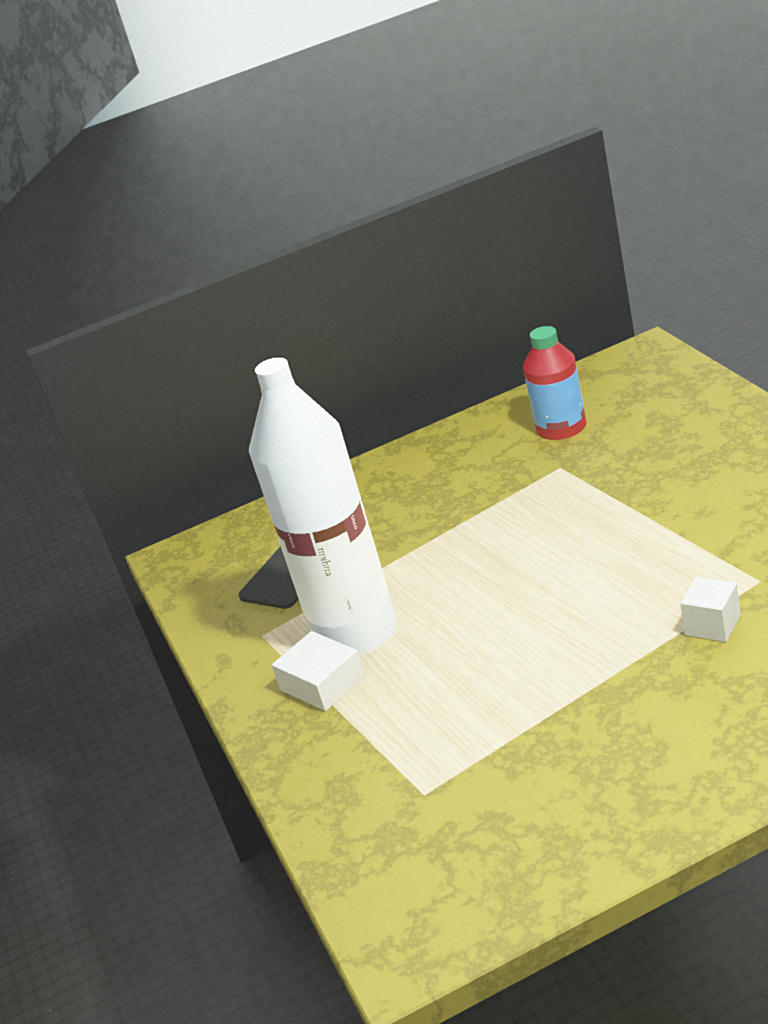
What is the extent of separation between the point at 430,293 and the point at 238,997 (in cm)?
94.9

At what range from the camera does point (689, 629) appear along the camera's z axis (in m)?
1.33

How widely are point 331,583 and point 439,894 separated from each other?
0.34m

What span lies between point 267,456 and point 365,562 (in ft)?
0.50

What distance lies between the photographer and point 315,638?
141.2 cm

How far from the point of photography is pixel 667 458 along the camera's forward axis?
1589 mm

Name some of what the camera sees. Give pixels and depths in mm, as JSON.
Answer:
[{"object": "bottle", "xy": [553, 387], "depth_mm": 1635}, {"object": "cube", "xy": [710, 609], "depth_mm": 1302}]

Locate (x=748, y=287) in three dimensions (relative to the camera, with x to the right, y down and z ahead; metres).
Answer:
(0.806, -0.496, 3.168)

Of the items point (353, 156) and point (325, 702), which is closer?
point (325, 702)

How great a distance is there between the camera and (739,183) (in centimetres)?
363.7

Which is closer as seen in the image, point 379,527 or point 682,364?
point 379,527

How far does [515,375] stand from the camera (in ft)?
6.23

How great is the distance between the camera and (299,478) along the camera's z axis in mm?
1313

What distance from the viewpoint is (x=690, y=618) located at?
1321 mm

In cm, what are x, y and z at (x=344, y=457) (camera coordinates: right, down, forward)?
(-3.7, -5.1, 133.9)

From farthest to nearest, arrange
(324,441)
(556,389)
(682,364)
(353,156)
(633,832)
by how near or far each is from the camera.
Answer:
1. (353,156)
2. (682,364)
3. (556,389)
4. (324,441)
5. (633,832)

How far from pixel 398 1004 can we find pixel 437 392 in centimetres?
95.1

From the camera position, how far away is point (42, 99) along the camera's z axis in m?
5.21
